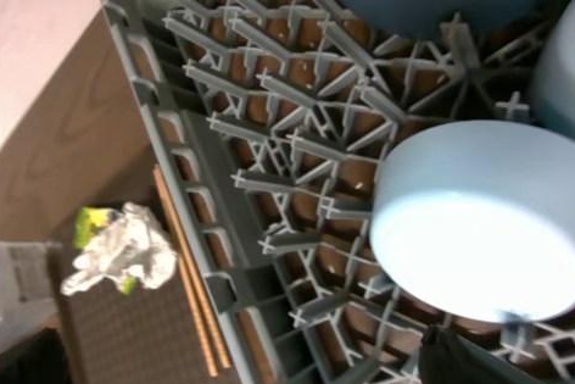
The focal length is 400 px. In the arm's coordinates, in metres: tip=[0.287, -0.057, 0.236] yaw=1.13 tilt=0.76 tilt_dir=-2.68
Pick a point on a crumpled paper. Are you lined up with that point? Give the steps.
Crumpled paper: pixel (127, 249)
Where the gripper would land, going straight down: (409, 281)
Error right in the picture ≈ -0.309 m
Error up in the picture ≈ 0.003 m
Picture right, in the arm's axes = (cos(yaw), sin(yaw)) = (cos(1.13), sin(1.13)) = (0.427, 0.904)
Picture up, in the arm's axes = (-sin(yaw), cos(yaw)) = (-0.904, 0.427)
Move = error right × picture right + error up × picture up = -0.309 × (0.427, 0.904) + 0.003 × (-0.904, 0.427) = (-0.135, -0.278) m
Goal = tip + move = (0.287, -0.057) + (-0.135, -0.278) = (0.152, -0.335) m
Distance to move = √((-0.135)² + (-0.278)²) = 0.309 m
Lined up (within 0.02 m)? 0.309 ≥ 0.02, so no
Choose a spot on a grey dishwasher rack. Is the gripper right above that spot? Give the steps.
Grey dishwasher rack: pixel (262, 145)
Where the gripper would land, going straight down: (409, 281)
Error right in the picture ≈ -0.141 m
Error up in the picture ≈ 0.105 m
Picture right, in the arm's axes = (cos(yaw), sin(yaw)) = (cos(1.13), sin(1.13)) = (0.427, 0.904)
Picture up, in the arm's axes = (-sin(yaw), cos(yaw)) = (-0.904, 0.427)
Move = error right × picture right + error up × picture up = -0.141 × (0.427, 0.904) + 0.105 × (-0.904, 0.427) = (-0.155, -0.083) m
Goal = tip + move = (0.287, -0.057) + (-0.155, -0.083) = (0.132, -0.140) m
Distance to move = √((-0.155)² + (-0.083)²) = 0.176 m
Lined up (within 0.02 m)? 0.176 ≥ 0.02, so no
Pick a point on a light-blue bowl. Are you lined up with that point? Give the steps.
Light-blue bowl: pixel (487, 238)
Where the gripper would land, going straight down: (409, 281)
Error right in the picture ≈ 0.042 m
Error up in the picture ≈ 0.026 m
Picture right, in the arm's axes = (cos(yaw), sin(yaw)) = (cos(1.13), sin(1.13)) = (0.427, 0.904)
Picture up, in the arm's axes = (-sin(yaw), cos(yaw)) = (-0.904, 0.427)
Move = error right × picture right + error up × picture up = 0.042 × (0.427, 0.904) + 0.026 × (-0.904, 0.427) = (-0.006, 0.049) m
Goal = tip + move = (0.287, -0.057) + (-0.006, 0.049) = (0.281, -0.008) m
Distance to move = √((-0.006)² + 0.049²) = 0.049 m
Lined up (within 0.02 m)? 0.049 ≥ 0.02, so no
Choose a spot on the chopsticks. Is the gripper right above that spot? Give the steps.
Chopsticks: pixel (195, 304)
Where the gripper would land, going straight down: (409, 281)
Error right in the picture ≈ -0.236 m
Error up in the picture ≈ -0.055 m
Picture right, in the arm's axes = (cos(yaw), sin(yaw)) = (cos(1.13), sin(1.13)) = (0.427, 0.904)
Picture up, in the arm's axes = (-sin(yaw), cos(yaw)) = (-0.904, 0.427)
Move = error right × picture right + error up × picture up = -0.236 × (0.427, 0.904) + (-0.055) × (-0.904, 0.427) = (-0.051, -0.237) m
Goal = tip + move = (0.287, -0.057) + (-0.051, -0.237) = (0.236, -0.294) m
Distance to move = √((-0.051)² + (-0.237)²) = 0.242 m
Lined up (within 0.02 m)? 0.242 ≥ 0.02, so no
